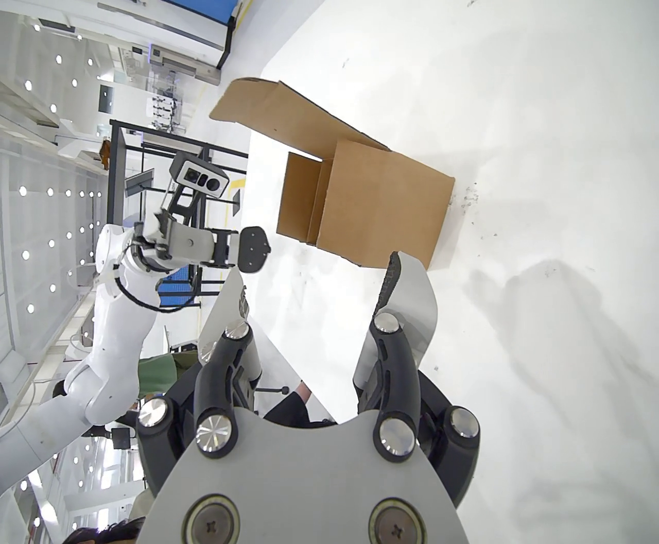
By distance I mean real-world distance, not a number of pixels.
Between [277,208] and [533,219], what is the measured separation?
40.5 centimetres

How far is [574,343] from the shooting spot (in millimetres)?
129

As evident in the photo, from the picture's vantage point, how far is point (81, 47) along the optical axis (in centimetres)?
355.8

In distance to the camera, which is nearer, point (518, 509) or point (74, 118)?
point (518, 509)

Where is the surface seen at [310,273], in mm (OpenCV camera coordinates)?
(-7, 15, 388)

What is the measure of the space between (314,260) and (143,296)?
0.245 meters

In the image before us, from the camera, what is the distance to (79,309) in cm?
458.0

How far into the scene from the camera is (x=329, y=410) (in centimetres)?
32.9

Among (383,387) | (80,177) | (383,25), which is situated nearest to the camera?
(383,387)

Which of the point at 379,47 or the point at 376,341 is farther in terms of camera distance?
the point at 379,47

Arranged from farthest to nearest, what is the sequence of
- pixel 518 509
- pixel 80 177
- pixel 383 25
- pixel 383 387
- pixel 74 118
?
1. pixel 80 177
2. pixel 74 118
3. pixel 383 25
4. pixel 518 509
5. pixel 383 387

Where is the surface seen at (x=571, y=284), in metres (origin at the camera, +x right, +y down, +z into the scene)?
(0.153, 0.012, 0.132)

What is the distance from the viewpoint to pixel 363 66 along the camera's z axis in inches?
11.46

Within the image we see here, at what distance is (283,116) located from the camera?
146 mm

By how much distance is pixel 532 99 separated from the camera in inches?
5.84

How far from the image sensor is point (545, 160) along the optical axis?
143 millimetres

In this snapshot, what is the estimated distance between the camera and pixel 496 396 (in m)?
0.164

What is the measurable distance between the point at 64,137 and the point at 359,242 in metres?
6.030

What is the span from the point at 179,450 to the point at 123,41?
14.841ft

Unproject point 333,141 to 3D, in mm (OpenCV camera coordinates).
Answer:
(14, -83, 168)

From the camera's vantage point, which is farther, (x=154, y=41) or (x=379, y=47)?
(x=154, y=41)

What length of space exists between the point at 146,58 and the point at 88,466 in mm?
6263

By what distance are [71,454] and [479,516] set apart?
610.7cm
